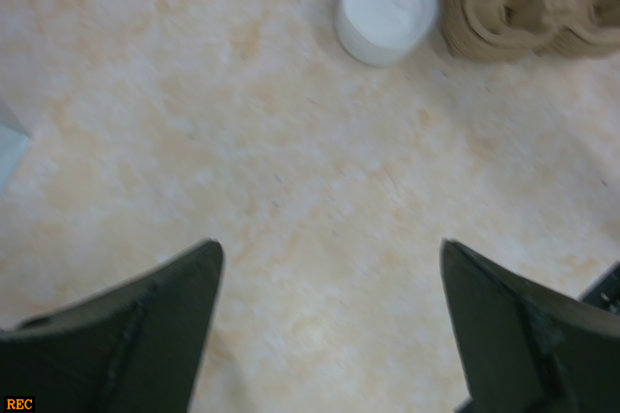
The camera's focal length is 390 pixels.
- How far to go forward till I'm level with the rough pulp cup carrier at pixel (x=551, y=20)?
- 304mm from the fingertips.
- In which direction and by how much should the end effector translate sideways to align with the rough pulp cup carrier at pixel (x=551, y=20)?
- My estimate is 222mm to the right.
